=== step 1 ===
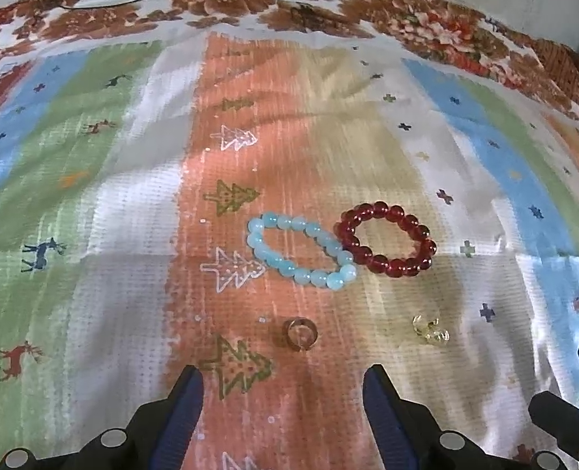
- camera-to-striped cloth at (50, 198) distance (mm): 236
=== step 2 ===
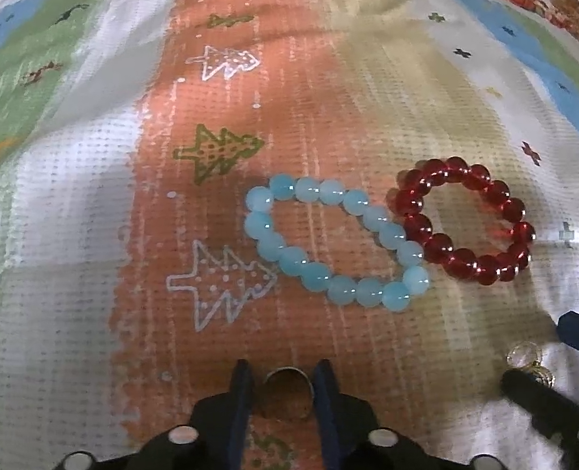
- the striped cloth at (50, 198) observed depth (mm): 136
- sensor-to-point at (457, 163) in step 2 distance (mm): 159
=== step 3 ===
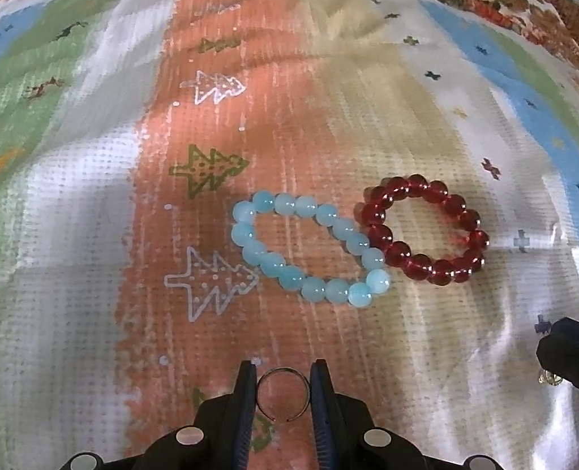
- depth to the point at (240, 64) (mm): 234
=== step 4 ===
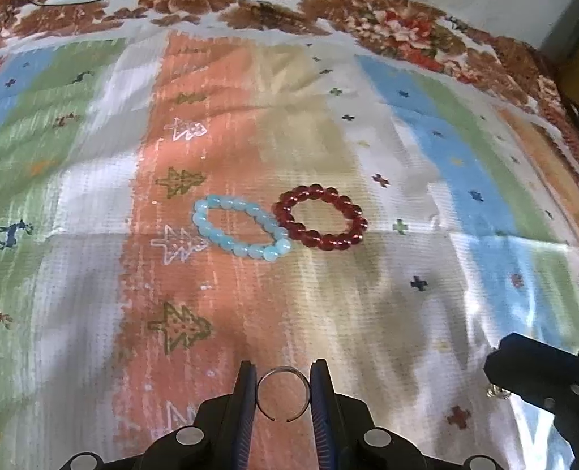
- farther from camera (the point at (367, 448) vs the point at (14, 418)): point at (14, 418)
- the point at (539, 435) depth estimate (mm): 208
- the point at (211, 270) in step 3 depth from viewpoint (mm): 154
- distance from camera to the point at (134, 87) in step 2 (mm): 175
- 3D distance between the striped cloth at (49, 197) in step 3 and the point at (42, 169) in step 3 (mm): 24
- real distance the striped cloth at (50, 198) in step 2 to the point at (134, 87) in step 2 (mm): 81
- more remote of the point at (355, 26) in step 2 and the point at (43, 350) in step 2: point at (355, 26) in step 2
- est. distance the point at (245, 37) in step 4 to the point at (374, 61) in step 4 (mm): 229
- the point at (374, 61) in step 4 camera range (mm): 562
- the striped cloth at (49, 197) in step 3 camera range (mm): 156
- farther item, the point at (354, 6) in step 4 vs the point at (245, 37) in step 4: point at (354, 6) in step 4
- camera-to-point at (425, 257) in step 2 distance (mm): 141
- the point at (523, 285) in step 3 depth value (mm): 174
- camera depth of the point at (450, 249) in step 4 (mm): 306
